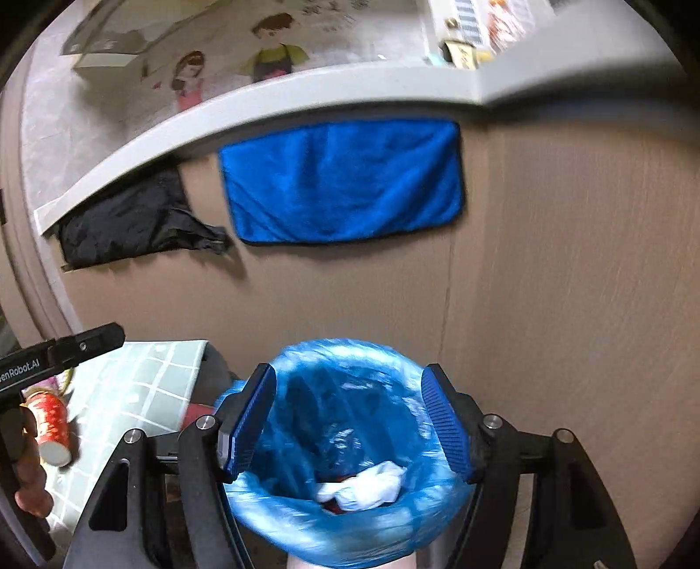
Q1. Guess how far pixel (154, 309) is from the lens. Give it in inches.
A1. 21.2 inches

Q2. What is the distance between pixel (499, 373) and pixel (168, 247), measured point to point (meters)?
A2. 0.604 meters

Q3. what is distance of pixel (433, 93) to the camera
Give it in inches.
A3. 10.5 inches

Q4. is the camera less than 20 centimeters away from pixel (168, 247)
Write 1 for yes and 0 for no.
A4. 0

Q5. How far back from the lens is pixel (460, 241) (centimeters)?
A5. 37.8 centimeters

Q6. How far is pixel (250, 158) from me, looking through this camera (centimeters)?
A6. 34.4 centimeters

